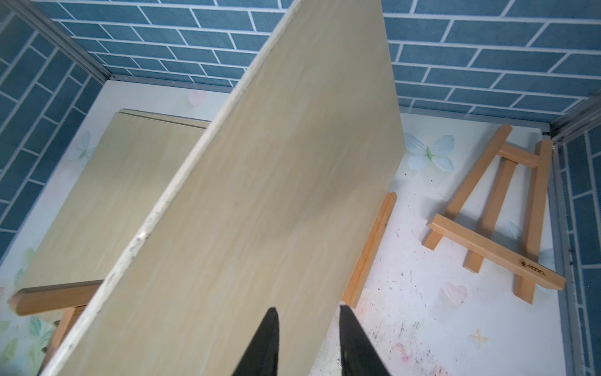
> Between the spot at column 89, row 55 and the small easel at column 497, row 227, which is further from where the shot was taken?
the spot at column 89, row 55
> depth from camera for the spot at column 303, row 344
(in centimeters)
27.1 cm
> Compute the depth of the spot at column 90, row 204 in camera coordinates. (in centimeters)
51.4 cm
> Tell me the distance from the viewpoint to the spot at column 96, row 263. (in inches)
18.1 in
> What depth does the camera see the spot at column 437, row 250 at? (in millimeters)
391 mm
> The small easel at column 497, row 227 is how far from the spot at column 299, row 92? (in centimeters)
45.2 cm
